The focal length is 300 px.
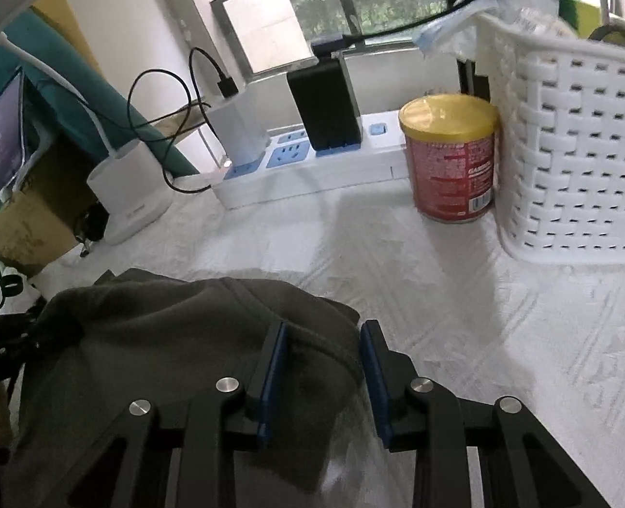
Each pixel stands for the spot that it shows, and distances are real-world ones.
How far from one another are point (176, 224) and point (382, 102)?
57.86 inches

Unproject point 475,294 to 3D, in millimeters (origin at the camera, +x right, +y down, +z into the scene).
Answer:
(79, 20, 129)

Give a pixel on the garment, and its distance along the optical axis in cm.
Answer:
(172, 336), 14.1 cm

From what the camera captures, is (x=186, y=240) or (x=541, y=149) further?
(x=186, y=240)

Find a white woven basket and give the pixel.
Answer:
(592, 152)

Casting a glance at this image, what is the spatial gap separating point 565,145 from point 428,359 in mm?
105

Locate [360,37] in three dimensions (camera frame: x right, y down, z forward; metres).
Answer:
(0.030, -0.140, 0.154)

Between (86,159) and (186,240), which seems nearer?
(186,240)

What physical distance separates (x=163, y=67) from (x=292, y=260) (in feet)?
5.555

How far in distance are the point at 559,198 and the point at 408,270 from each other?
87mm

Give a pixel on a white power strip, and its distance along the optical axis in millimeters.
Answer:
[317,161], 207 millimeters

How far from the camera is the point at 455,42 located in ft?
0.392

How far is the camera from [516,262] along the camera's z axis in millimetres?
130

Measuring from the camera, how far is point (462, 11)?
104 millimetres

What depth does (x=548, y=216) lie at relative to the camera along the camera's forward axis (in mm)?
101

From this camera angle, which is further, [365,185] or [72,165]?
[72,165]

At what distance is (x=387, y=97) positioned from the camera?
54.39 inches

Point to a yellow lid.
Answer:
[449, 116]

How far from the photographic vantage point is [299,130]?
250 mm

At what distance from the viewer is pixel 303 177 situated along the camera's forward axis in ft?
0.708

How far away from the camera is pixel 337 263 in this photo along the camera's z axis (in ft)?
0.567
